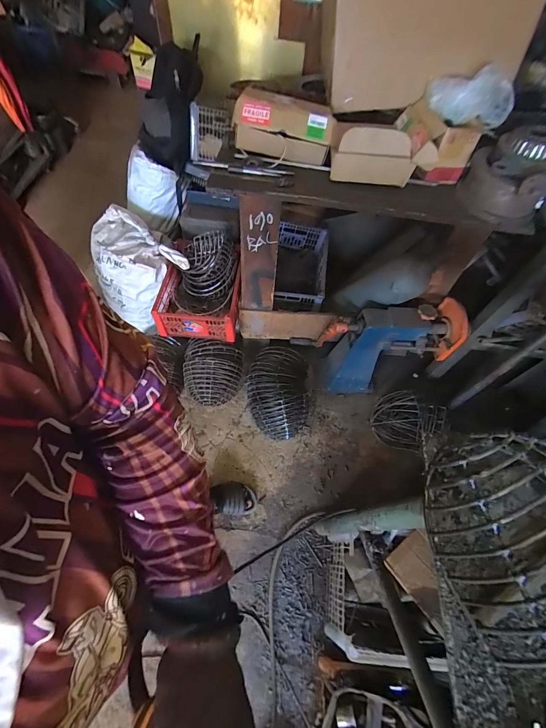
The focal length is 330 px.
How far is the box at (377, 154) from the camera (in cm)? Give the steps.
Edge pixels: (330, 165), (415, 165)
True size ≈ 23.4 cm
Size in the image = 415 − 330 = 85 px
Distance from the camera = focal length × true size ÷ size in the image = 330 × 23.4 ÷ 85 = 90.8 cm
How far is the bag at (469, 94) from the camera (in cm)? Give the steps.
Edge pixels: (424, 98), (514, 98)
True size ≈ 25.3 cm
Size in the image = 514 − 424 = 90 px
Distance from the camera = focal length × true size ÷ size in the image = 330 × 25.3 ÷ 90 = 92.8 cm
